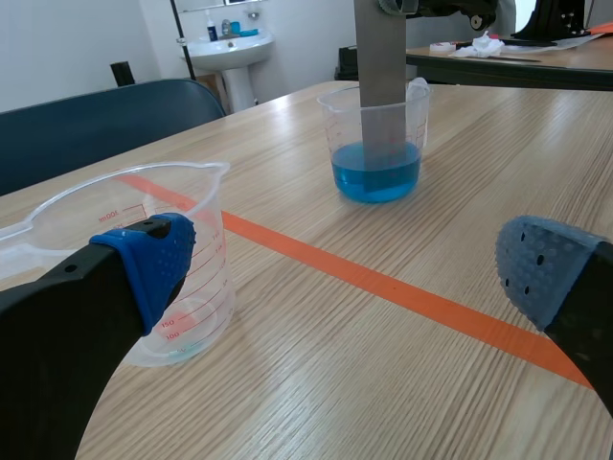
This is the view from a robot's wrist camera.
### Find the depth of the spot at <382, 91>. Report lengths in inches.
12.8 inches from the camera.

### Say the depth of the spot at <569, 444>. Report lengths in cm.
Looks like 14.6 centimetres.

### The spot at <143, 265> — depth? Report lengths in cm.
Depth: 9.0 centimetres.

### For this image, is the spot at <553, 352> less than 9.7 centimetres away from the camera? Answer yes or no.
No.

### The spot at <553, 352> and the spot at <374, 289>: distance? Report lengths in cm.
Roughly 10.0 centimetres in a straight line.

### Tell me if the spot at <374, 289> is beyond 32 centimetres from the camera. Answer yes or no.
No.

